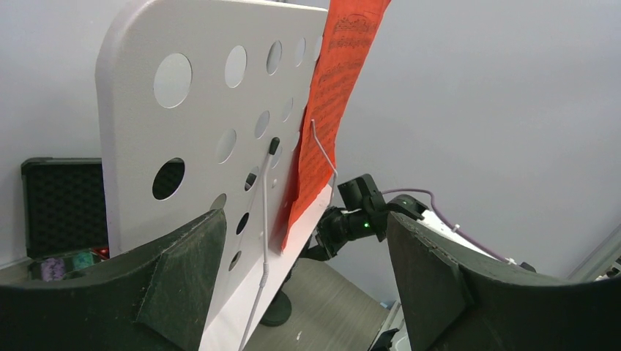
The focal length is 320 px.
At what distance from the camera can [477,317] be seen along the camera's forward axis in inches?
2.70

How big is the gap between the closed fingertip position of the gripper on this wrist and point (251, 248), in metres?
0.176

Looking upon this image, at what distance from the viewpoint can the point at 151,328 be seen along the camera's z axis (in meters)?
0.080

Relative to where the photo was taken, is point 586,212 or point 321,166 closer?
point 321,166

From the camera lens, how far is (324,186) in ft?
1.642

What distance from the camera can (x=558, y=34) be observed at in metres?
0.673

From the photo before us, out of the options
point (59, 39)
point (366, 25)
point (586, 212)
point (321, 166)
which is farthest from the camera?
point (586, 212)

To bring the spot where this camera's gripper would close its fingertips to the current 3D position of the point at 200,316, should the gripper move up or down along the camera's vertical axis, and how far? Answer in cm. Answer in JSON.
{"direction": "down", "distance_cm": 3.3}

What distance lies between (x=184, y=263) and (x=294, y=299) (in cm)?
82.8

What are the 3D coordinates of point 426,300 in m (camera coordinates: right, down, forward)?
(0.036, 0.038, 0.097)

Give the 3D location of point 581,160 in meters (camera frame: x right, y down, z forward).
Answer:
(0.602, -0.035, 0.695)

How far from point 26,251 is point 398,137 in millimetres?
933

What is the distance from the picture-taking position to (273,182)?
284mm

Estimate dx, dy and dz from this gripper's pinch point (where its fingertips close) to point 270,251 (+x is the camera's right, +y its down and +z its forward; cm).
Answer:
(-4.3, 6.9, 21.9)

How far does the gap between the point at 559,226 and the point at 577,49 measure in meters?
0.396

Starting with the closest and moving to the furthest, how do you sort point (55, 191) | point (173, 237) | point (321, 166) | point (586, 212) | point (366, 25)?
point (173, 237), point (366, 25), point (321, 166), point (55, 191), point (586, 212)

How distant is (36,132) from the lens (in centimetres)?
61.5

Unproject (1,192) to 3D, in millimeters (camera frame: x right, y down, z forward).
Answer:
(-608, 32, 616)

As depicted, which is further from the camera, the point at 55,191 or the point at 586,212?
the point at 586,212

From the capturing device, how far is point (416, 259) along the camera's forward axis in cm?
10.7

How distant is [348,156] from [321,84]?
0.660 meters

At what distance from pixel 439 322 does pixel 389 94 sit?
32.81 inches

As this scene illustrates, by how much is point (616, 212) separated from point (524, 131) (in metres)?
0.253

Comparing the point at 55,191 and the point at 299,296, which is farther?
the point at 299,296

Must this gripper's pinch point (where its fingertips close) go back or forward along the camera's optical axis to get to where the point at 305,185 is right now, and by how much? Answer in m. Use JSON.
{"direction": "forward", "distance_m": 0.238}

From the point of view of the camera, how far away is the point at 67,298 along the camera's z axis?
0.052 meters

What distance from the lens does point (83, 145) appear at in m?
0.697
